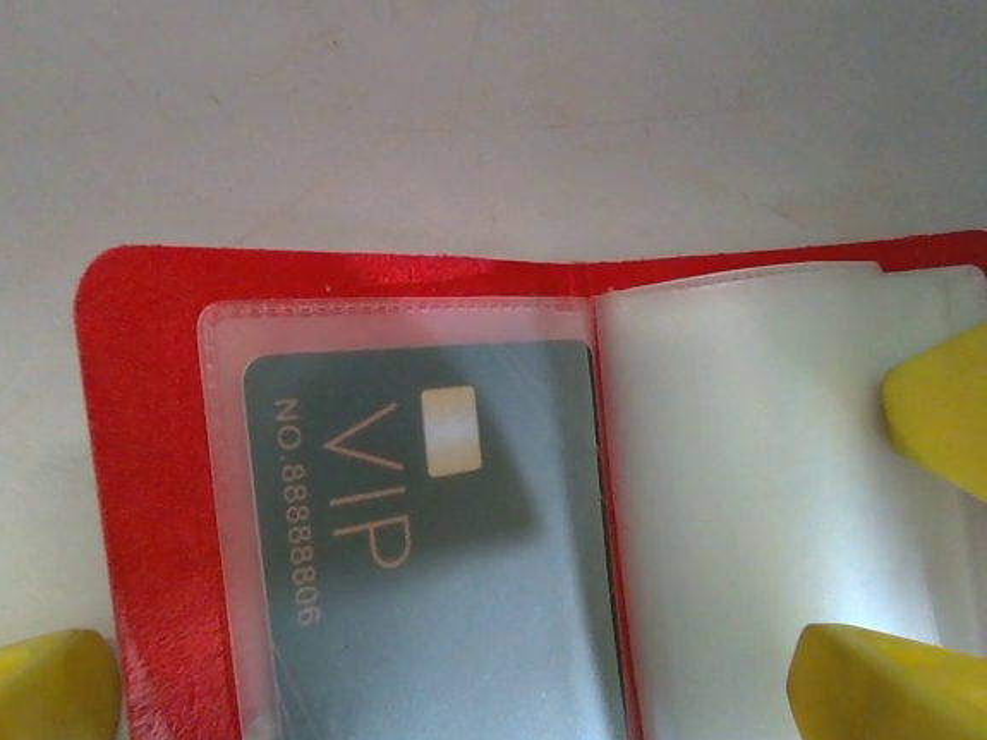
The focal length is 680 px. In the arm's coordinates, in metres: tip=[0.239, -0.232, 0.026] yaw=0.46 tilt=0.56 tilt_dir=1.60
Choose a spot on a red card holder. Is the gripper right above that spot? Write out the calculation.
Red card holder: at (146, 515)
Spot straight below the gripper: (449, 662)
Error right in the picture ≈ -0.038 m
Error up in the picture ≈ 0.022 m
Picture right, in the arm's axes = (cos(yaw), sin(yaw)) = (cos(0.46), sin(0.46)) = (0.896, 0.444)
Picture up, in the arm's axes = (-sin(yaw), cos(yaw)) = (-0.444, 0.896)
Move = error right × picture right + error up × picture up = -0.038 × (0.896, 0.444) + 0.022 × (-0.444, 0.896) = (-0.044, 0.003) m
New position = tip + move = (0.239, -0.232) + (-0.044, 0.003) = (0.195, -0.229) m
Length of the move = √((-0.044)² + 0.003²) = 0.044 m
Lined up (within 0.02 m)? 0.044 ≥ 0.02, so no
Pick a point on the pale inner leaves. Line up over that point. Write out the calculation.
Pale inner leaves: at (730, 515)
Spot straight below the gripper: (449, 662)
Error right in the picture ≈ 0.049 m
Error up in the picture ≈ 0.018 m
Picture right, in the arm's axes = (cos(yaw), sin(yaw)) = (cos(0.46), sin(0.46)) = (0.896, 0.444)
Picture up, in the arm's axes = (-sin(yaw), cos(yaw)) = (-0.444, 0.896)
Move = error right × picture right + error up × picture up = 0.049 × (0.896, 0.444) + 0.018 × (-0.444, 0.896) = (0.036, 0.038) m
New position = tip + move = (0.239, -0.232) + (0.036, 0.038) = (0.275, -0.194) m
Length of the move = √(0.036² + 0.038²) = 0.052 m
Lined up before the move (within 0.02 m)? 0.052 ≥ 0.02, so no
